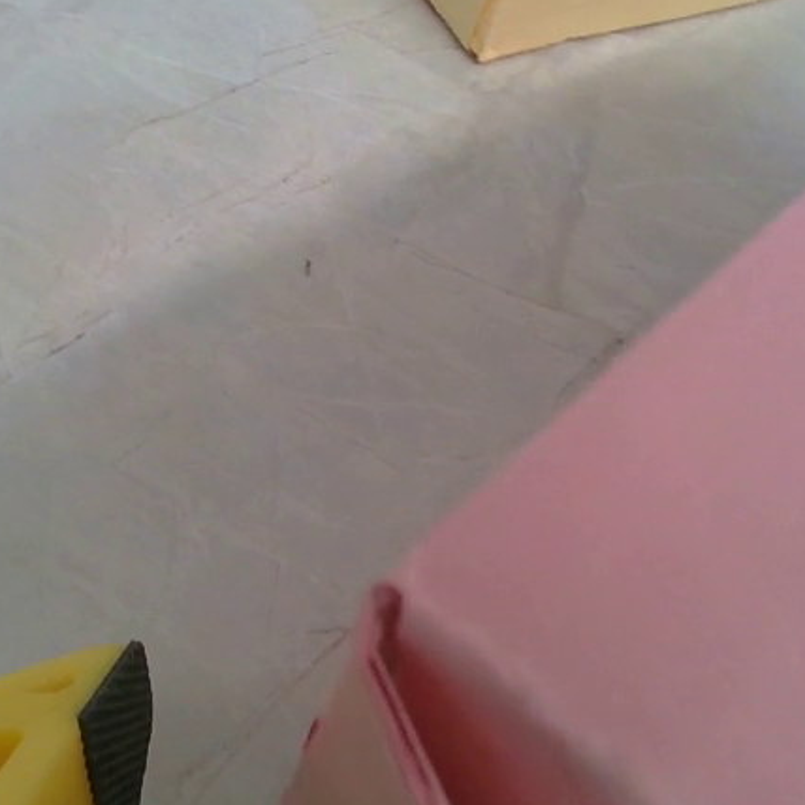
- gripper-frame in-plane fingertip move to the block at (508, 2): Right 2 in, then up 3 in.
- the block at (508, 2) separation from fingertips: 7 in.
